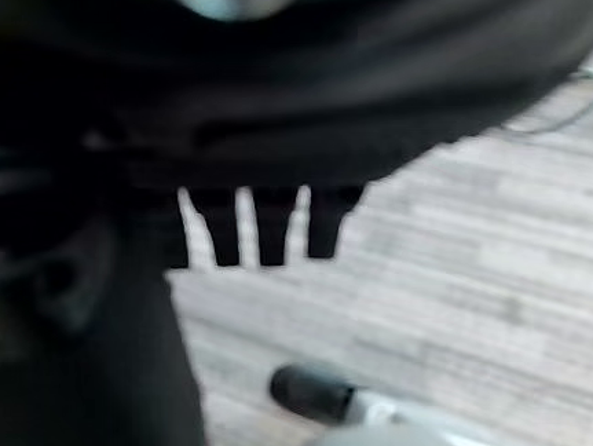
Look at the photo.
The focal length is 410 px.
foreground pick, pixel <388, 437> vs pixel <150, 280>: pixel <150, 280>
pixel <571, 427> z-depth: 504 mm
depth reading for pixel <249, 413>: 553 mm
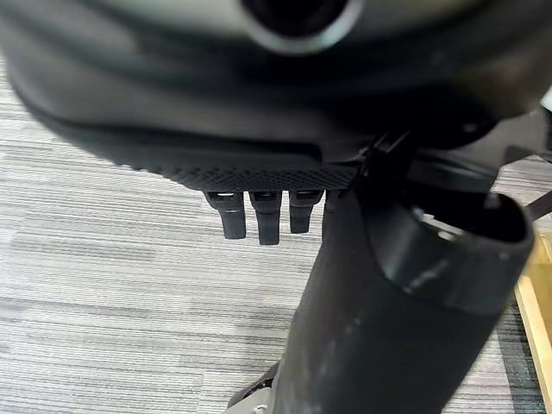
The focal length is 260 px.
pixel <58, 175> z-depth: 671 mm
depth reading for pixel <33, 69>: 45 mm
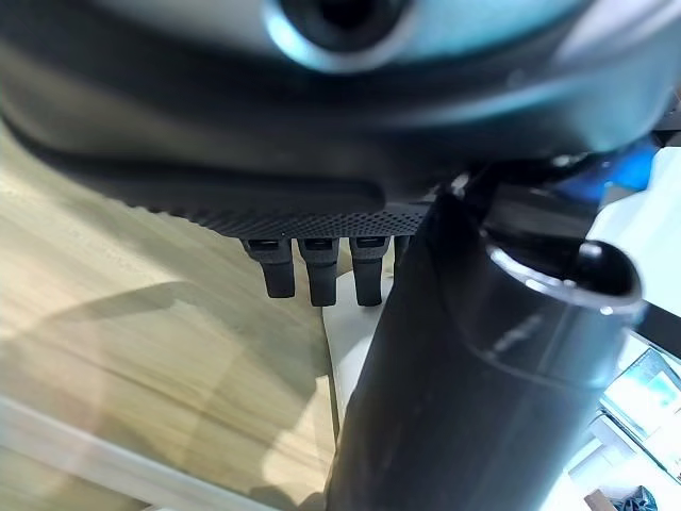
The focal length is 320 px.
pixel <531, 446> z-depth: 66 mm
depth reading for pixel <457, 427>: 65 mm
